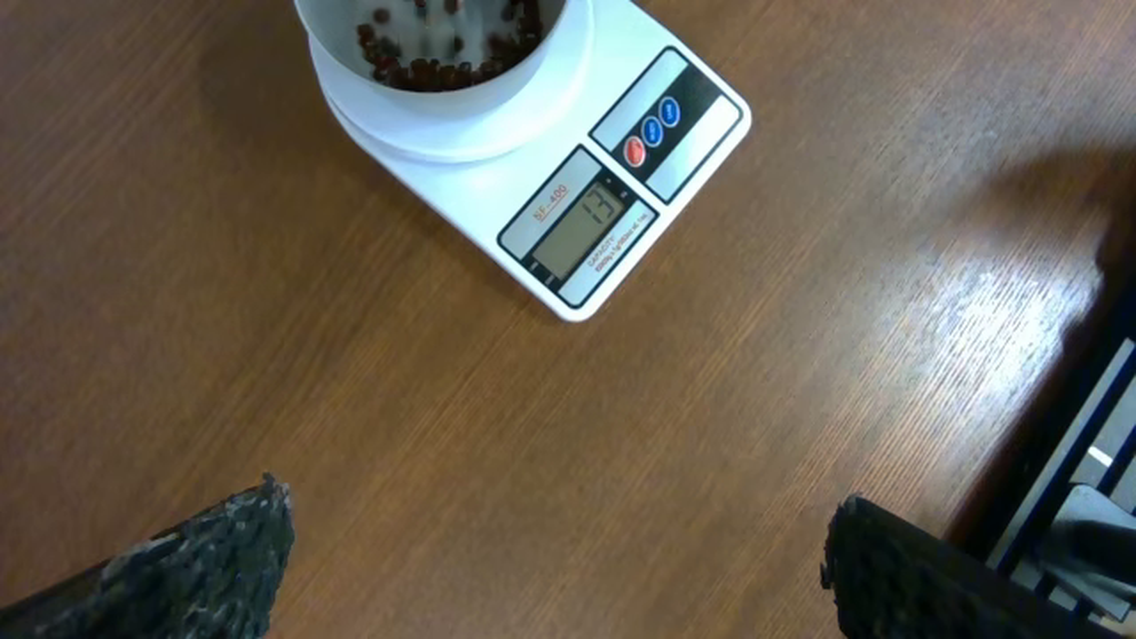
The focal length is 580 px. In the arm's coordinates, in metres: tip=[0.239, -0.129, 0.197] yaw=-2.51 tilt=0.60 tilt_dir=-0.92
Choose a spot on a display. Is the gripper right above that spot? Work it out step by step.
Display: at (586, 222)
Spot straight below the gripper: (571, 441)
Error right in the image: about 0.007 m
Error up in the image: about 0.111 m
Image right, in the arm's axes = (cos(yaw), sin(yaw)) = (cos(-2.51), sin(-2.51)) = (-0.807, -0.590)
Image up, in the arm's axes = (-sin(yaw), cos(yaw)) = (0.590, -0.807)
Move = error right * image right + error up * image up = 0.007 * (-0.807, -0.590) + 0.111 * (0.590, -0.807) = (0.060, -0.094) m
Target = tip + move = (0.239, -0.129) + (0.060, -0.094) = (0.299, -0.223) m
Length of the move = sqrt(0.060^2 + (-0.094)^2) = 0.112 m
Lined up (within 0.02 m)? 0.112 >= 0.02, so no
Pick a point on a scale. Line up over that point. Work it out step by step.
Scale: at (561, 174)
Spot straight below the gripper: (571, 441)
Error right in the image: about -0.006 m
Error up in the image: about 0.136 m
Image right, in the arm's axes = (cos(yaw), sin(yaw)) = (cos(-2.51), sin(-2.51)) = (-0.807, -0.590)
Image up, in the arm's axes = (-sin(yaw), cos(yaw)) = (0.590, -0.807)
Move = error right * image right + error up * image up = -0.006 * (-0.807, -0.590) + 0.136 * (0.590, -0.807) = (0.085, -0.106) m
Target = tip + move = (0.239, -0.129) + (0.085, -0.106) = (0.324, -0.235) m
Length of the move = sqrt(0.085^2 + (-0.106)^2) = 0.136 m
Already lined up (within 0.02 m)? 0.136 >= 0.02, so no
